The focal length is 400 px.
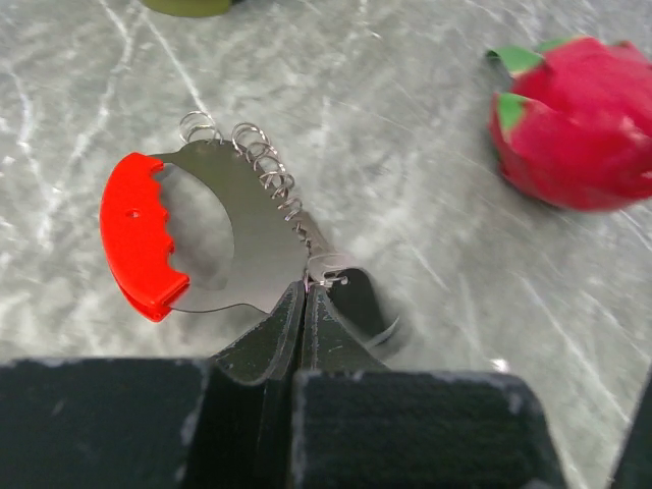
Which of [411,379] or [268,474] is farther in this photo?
[268,474]

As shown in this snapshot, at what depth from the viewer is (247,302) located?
0.20 metres

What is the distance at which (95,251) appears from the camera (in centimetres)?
21.6

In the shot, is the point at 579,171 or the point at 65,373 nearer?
the point at 65,373

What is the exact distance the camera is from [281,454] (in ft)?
0.21

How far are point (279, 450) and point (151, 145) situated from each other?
0.767 ft

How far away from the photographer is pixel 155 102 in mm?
264

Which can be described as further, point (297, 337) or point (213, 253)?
point (213, 253)

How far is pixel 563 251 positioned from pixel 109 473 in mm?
284

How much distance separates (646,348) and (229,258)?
25.0 centimetres

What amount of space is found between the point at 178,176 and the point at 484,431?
241mm

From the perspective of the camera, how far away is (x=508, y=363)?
0.719ft

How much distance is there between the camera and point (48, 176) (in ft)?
0.76

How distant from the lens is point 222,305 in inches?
7.94

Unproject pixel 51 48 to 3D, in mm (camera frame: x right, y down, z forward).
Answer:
(-188, -137, 272)

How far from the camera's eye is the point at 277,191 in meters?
0.24

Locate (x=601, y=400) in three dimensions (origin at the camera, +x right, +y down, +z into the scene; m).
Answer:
(0.152, 0.085, 0.217)

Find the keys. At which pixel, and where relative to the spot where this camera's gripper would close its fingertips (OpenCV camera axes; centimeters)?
(229, 239), offset (-4.9, -2.2, 8.0)
